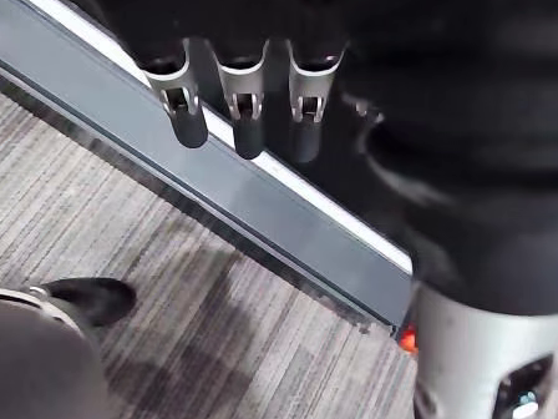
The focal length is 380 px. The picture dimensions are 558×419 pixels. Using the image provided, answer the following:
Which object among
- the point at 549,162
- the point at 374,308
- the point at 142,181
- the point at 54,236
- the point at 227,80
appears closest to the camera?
the point at 549,162

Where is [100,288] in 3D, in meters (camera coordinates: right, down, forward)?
(-0.240, 0.107, 0.509)

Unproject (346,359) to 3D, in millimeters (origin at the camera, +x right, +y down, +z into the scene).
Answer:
(110, 240, 584)

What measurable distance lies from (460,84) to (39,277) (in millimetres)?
583

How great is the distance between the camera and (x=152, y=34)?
0.290 feet

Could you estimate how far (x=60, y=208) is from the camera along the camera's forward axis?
538 mm

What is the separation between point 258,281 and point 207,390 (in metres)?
0.17

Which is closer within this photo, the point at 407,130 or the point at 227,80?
the point at 407,130

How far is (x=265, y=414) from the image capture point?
53.8 centimetres

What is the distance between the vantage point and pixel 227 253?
1.913 ft

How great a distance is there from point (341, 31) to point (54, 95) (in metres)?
0.47

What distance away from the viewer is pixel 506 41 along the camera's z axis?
49 millimetres

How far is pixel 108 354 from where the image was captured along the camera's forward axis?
0.51 m

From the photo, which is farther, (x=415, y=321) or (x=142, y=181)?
(x=142, y=181)

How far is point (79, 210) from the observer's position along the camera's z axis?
0.54m

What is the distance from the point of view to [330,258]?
484 mm

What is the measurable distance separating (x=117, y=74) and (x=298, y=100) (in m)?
0.39

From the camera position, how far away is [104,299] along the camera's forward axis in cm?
50.3

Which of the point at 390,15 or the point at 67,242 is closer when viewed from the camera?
the point at 390,15

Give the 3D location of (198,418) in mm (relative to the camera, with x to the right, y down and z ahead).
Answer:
(-113, 295, 516)

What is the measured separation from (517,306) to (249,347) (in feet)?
1.73

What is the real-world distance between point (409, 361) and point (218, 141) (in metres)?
0.46

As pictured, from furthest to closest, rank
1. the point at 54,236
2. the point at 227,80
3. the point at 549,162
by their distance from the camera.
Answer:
1. the point at 54,236
2. the point at 227,80
3. the point at 549,162
